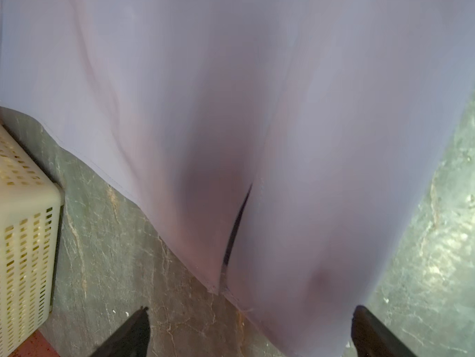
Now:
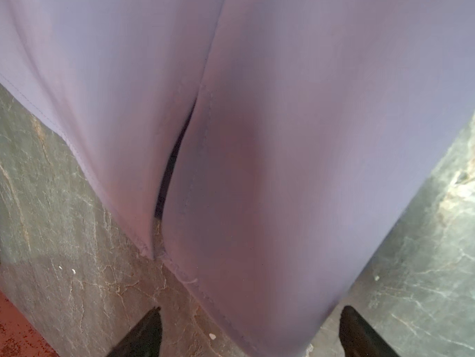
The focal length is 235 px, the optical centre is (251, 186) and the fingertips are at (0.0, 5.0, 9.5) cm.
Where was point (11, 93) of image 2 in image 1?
[96, 172]
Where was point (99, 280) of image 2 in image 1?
[152, 320]
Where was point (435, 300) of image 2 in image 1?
[431, 314]
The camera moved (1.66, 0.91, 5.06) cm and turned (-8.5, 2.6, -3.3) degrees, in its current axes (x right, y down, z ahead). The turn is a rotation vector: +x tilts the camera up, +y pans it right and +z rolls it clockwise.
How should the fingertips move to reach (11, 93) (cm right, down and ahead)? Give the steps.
Match in image 1: (96, 172)
Lens distortion: small
With the camera's turn undone = (96, 172) rotated by (8.5, -2.6, 3.3) degrees = (78, 126)
Shift in x = 78 - 11 = 67 px
Pixels from centre = 78 - 251 = -173 px
Depth = (focal length · move right - pixels from centre · move ahead) / shift = (235 · 1.66 - (-173) · 5.06) / 67 = (390.1 - (-875.38)) / 67 = 1265.48 / 67 = 18.9 cm
Right of the camera ≈ -19.3 cm
Down from the camera ≈ -7.0 cm
Offset = (right, down, depth) - fingertips = (-19.3, -7.0, 18.9) - (0.0, 5.0, 9.5) = (-19.3, -12.0, 9.4) cm
Is that point where the fingertips would close? no
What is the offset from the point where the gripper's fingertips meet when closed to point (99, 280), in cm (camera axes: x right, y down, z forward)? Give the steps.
Match in image 1: (152, 320)
Lens distortion: small
With the camera's turn undone = (152, 320) rotated by (8.5, -2.6, 3.3) degrees = (140, 274)
Shift in x = 140 - 99 = 41 px
Pixels from centre = 140 - 251 = -111 px
Depth = (focal length · move right - pixels from centre · move ahead) / shift = (235 · 1.66 - (-111) · 5.06) / 41 = (390.1 - (-561.66)) / 41 = 951.76 / 41 = 23.2 cm
Right of the camera ≈ -15.0 cm
Down from the camera ≈ 8.6 cm
Offset = (right, down, depth) - fingertips = (-15.0, 8.6, 23.2) - (0.0, 5.0, 9.5) = (-15.0, 3.6, 13.7) cm
Is that point where the fingertips would close? no
